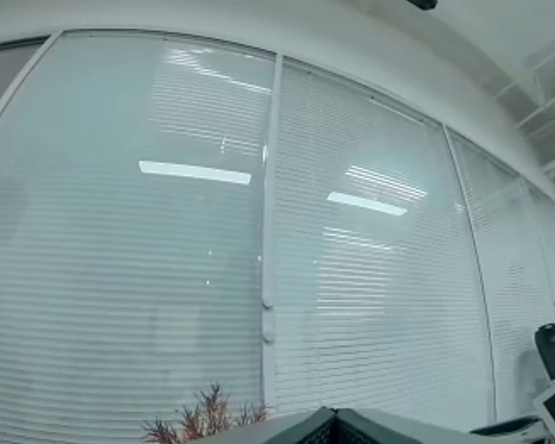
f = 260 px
- Ranking pixel (426, 304) and pixel (460, 265) by distance from the camera, which comes out farther?
- pixel (460, 265)
- which is deeper pixel (535, 95) or pixel (345, 202)
- pixel (535, 95)
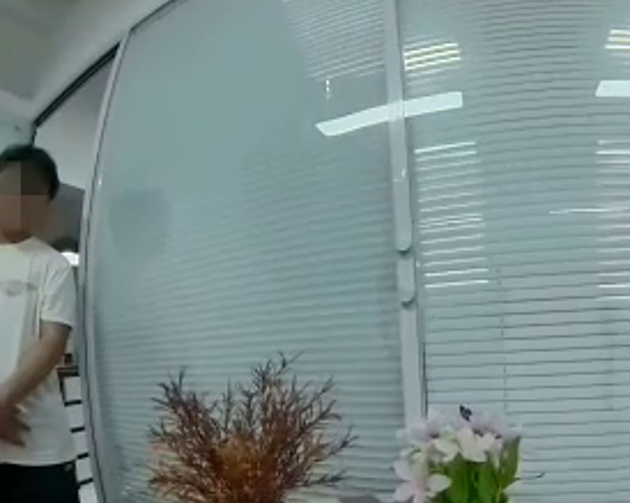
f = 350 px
- Ranking pixel (536, 384) and pixel (260, 44) by distance from the camera, which comes out farther?
- pixel (260, 44)
- which is deeper pixel (359, 377) or pixel (203, 230)
- pixel (203, 230)
